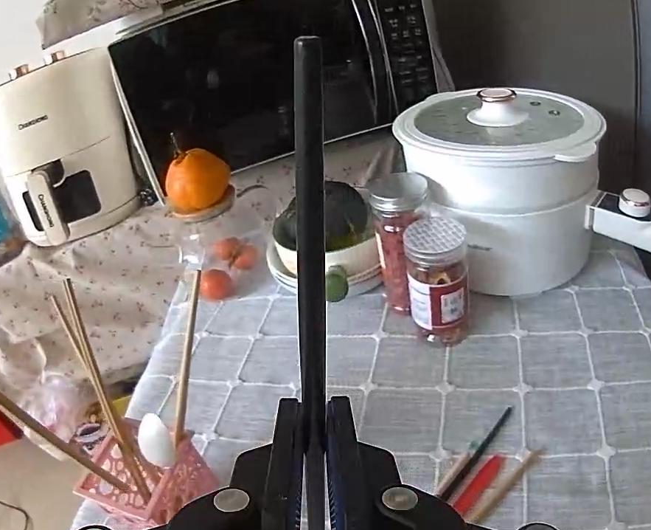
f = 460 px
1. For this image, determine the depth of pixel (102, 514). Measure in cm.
33.9 centimetres
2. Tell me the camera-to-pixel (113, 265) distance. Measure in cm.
67.7 centimetres
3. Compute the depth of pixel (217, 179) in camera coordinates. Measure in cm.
51.1 centimetres
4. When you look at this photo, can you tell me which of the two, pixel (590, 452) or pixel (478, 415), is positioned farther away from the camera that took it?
pixel (478, 415)
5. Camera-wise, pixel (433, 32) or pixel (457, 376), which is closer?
pixel (457, 376)
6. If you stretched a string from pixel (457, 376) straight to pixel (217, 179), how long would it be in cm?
33.7 centimetres
